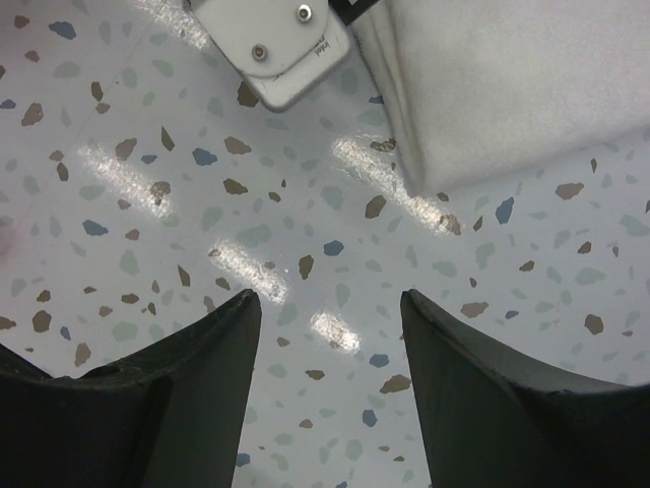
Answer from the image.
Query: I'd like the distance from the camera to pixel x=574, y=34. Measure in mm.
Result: I'd say 266 millimeters.
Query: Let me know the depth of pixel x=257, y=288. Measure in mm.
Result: Looks like 319 millimeters.
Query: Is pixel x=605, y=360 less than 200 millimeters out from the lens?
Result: nope
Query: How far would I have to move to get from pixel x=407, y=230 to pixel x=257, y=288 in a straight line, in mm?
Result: About 128 millimeters, straight-line.
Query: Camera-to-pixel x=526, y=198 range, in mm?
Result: Estimated at 314 millimeters.
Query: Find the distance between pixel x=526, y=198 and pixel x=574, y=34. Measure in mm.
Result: Around 116 millimeters.
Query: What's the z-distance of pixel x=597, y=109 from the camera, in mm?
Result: 267 millimeters or so.
